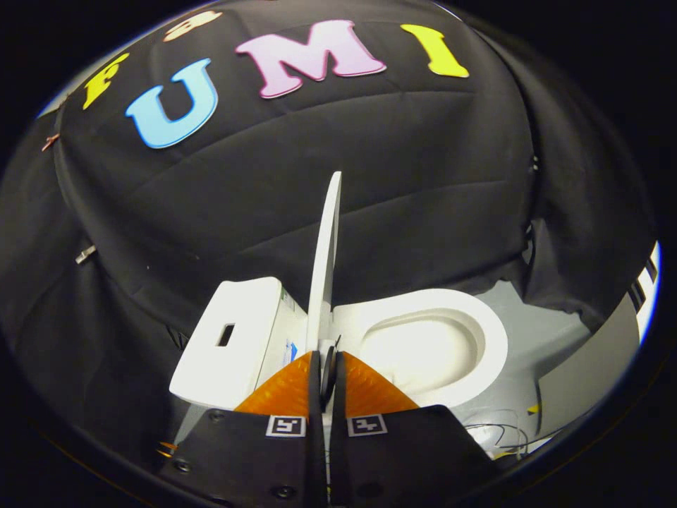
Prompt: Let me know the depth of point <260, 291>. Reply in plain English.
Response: Its depth is about 565 mm.

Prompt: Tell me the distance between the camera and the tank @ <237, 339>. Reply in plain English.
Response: I'd estimate 410 mm.

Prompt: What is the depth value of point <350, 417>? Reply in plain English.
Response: Close to 69 mm.

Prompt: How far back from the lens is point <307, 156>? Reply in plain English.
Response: Roughly 630 mm from the viewpoint.

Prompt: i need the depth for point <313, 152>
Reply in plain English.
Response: The depth is 625 mm.

